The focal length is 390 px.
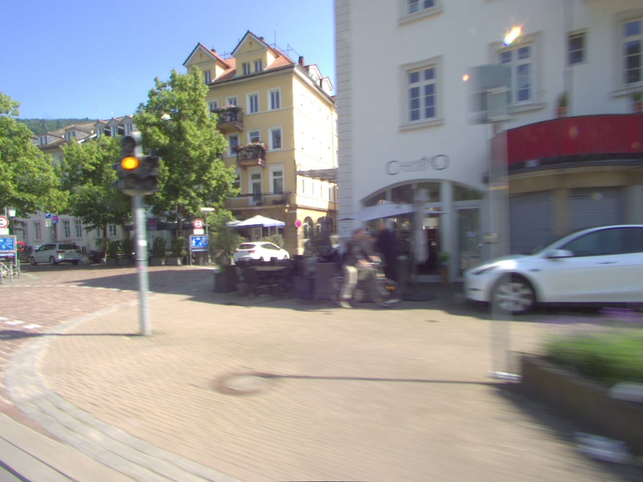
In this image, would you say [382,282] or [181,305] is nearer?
[382,282]

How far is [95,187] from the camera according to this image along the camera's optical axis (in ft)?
91.2

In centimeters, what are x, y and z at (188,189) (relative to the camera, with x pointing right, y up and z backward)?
(-809, 302, -2408)

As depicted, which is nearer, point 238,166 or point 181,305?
point 181,305

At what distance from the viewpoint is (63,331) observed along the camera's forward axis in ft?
22.6

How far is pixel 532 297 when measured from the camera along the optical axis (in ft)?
24.1

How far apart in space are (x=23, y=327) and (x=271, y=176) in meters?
26.3

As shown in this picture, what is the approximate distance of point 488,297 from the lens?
25.0ft

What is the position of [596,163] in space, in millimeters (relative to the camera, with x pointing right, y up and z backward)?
(5815, 1571, -8371)

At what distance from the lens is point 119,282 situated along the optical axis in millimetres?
14894

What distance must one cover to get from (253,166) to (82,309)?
984 inches

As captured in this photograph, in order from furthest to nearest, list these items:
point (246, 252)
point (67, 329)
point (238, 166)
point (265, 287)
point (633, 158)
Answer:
point (238, 166), point (246, 252), point (265, 287), point (633, 158), point (67, 329)

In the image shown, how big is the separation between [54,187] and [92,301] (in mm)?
19548

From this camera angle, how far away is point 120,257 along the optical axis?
29.1 m

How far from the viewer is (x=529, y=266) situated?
7.41 m

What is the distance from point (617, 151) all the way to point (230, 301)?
9.78m

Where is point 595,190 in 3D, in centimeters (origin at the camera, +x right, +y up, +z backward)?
(619, 108, -891)

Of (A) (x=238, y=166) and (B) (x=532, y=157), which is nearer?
(B) (x=532, y=157)

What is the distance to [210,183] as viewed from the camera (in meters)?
25.5

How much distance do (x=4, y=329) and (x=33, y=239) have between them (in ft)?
147

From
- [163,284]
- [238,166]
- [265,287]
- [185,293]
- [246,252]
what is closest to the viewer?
[185,293]

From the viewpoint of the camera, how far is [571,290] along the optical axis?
7135 millimetres

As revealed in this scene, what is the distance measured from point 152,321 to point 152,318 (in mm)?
440
